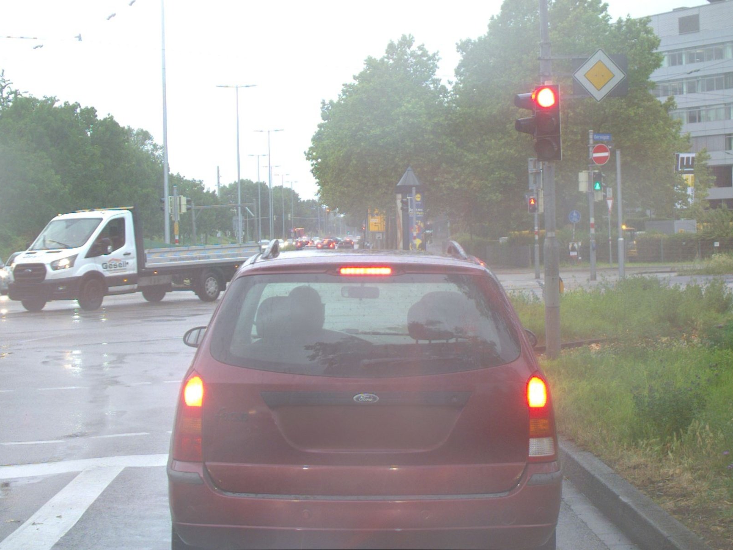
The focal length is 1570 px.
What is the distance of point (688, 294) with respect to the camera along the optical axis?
67.4 feet

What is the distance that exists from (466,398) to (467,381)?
130mm

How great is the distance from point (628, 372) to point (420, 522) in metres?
7.74

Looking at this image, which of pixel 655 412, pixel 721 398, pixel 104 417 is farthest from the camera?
pixel 721 398

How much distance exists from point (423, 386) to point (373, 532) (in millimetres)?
591

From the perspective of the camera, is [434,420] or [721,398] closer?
[434,420]

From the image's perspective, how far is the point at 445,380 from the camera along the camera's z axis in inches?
242

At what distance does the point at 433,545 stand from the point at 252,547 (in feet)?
2.30

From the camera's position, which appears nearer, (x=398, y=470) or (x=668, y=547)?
(x=398, y=470)

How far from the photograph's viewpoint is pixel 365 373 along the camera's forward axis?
20.2ft

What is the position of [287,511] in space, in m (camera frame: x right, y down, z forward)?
(-0.30, 0.90, 6.04)

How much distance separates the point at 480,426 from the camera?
6091mm

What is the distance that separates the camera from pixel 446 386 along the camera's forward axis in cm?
615

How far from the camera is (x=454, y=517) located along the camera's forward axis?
6.04 m

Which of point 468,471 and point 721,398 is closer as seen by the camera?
point 468,471

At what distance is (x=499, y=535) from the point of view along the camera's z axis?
6028 mm

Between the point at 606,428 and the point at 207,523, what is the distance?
5.44 m

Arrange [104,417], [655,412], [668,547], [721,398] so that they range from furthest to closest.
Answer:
1. [721,398]
2. [655,412]
3. [668,547]
4. [104,417]

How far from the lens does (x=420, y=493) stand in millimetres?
6073

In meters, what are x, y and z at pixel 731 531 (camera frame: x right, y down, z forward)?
(1.77, 1.24, 7.62)

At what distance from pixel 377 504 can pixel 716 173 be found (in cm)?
231

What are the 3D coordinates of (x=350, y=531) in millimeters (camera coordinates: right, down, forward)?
(-60, 979, 6035)

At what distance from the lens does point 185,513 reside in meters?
6.08
